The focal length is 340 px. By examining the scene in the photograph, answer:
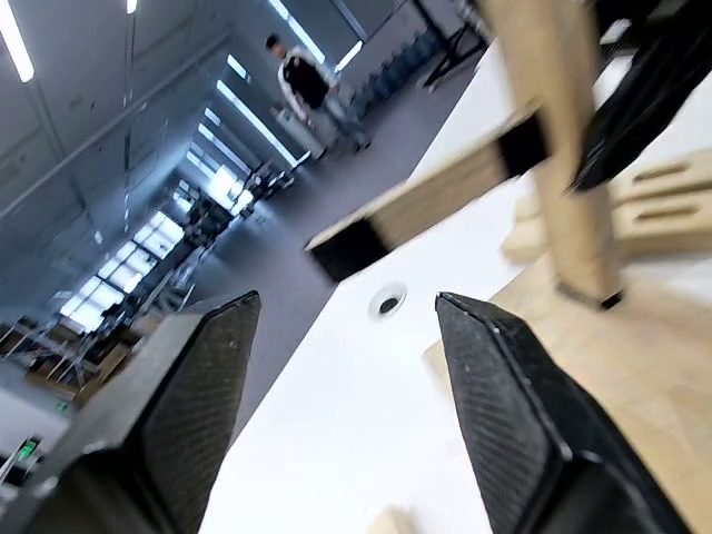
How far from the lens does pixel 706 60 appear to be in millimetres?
119

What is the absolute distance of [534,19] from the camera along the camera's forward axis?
0.119 meters

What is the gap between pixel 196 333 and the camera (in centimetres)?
6.6

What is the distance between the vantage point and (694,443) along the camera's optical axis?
13.2 centimetres

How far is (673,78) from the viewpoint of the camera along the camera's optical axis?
0.121m

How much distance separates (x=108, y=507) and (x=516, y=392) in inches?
2.59

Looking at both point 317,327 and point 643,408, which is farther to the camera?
point 317,327

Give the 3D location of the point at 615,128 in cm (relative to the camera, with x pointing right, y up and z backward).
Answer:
(9.8, 5.9, -12.7)

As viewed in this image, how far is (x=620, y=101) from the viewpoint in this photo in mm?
126

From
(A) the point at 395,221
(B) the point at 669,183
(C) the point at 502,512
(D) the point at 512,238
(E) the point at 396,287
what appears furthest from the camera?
(E) the point at 396,287

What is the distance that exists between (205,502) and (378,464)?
0.701ft

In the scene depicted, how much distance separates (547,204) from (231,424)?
0.166 meters

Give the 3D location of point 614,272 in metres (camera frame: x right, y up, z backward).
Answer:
(0.130, 0.006, -0.170)

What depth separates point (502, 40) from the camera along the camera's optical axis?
0.437ft

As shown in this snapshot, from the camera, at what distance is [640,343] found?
0.554 ft

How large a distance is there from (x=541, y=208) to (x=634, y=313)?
77mm

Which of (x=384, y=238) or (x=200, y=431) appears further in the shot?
(x=384, y=238)

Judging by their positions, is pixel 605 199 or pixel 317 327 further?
pixel 317 327

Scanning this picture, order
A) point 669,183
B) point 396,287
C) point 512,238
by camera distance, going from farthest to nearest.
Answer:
point 396,287, point 512,238, point 669,183

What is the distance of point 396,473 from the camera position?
0.243 meters

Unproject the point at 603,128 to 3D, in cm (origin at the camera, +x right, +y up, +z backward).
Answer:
(9.4, 5.9, -12.8)

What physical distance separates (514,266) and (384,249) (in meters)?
0.199

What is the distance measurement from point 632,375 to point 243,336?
0.182 metres
